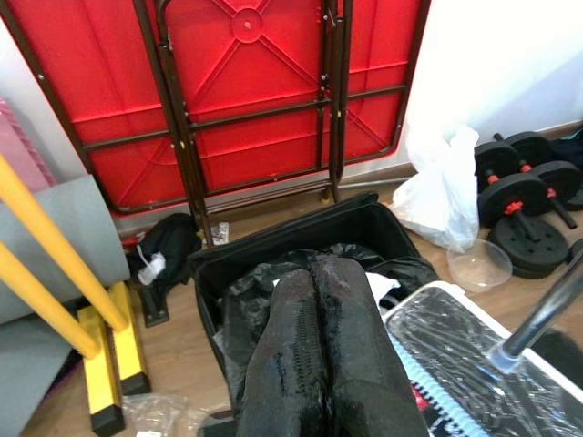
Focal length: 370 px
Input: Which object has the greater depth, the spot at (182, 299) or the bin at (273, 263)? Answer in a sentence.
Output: Between the spot at (182, 299) and the bin at (273, 263), the more distant from the lens is the spot at (182, 299).
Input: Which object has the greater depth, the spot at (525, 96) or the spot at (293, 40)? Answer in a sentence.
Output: Between the spot at (525, 96) and the spot at (293, 40), the more distant from the lens is the spot at (525, 96).
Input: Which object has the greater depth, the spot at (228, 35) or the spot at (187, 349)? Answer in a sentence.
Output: Between the spot at (228, 35) and the spot at (187, 349), the more distant from the lens is the spot at (187, 349).
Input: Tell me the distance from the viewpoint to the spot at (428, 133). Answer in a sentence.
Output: The picture puts the spot at (428, 133) at a depth of 1.128 m.
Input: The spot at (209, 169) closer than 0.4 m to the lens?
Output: no
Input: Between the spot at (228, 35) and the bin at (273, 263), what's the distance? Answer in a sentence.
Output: The distance of the spot at (228, 35) from the bin at (273, 263) is about 0.505 m.
